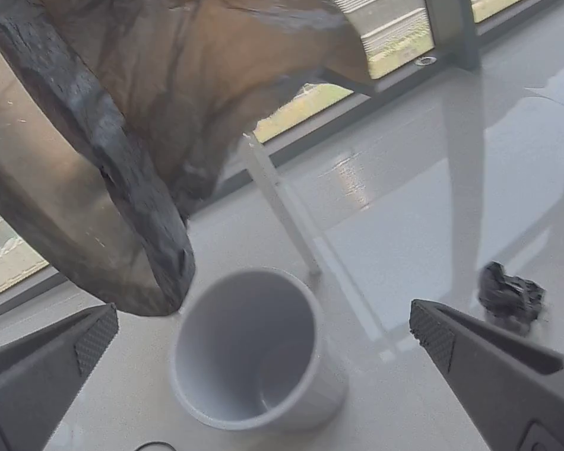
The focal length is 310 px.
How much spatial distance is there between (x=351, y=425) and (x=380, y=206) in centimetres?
49.0

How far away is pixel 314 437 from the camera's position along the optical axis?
0.504 m

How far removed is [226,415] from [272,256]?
0.436 meters

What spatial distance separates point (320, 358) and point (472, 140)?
726mm

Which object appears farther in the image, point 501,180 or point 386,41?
point 386,41

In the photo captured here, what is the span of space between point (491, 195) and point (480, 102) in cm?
38.7

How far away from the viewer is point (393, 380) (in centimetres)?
51.5

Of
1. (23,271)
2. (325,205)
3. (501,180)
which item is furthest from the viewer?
(23,271)

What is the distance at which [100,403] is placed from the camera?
0.675 meters

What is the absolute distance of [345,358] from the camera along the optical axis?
0.576 meters

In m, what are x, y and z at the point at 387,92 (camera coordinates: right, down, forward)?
(0.375, -0.447, 0.970)

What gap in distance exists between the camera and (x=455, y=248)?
61.1 cm

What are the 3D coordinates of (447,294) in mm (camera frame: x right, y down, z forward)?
(318, 143, 565)

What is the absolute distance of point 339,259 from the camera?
720 millimetres

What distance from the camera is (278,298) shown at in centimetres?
49.2

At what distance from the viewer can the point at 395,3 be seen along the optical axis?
2.808 ft

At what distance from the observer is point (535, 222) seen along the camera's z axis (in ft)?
1.811

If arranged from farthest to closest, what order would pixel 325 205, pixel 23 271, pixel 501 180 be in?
pixel 23 271 → pixel 325 205 → pixel 501 180

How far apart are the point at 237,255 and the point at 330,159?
0.412 metres

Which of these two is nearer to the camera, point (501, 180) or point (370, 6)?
point (501, 180)

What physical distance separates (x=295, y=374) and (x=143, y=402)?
1.220 feet

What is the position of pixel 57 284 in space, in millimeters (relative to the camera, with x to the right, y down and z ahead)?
(-861, 270, 1037)

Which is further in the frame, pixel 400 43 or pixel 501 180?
pixel 400 43
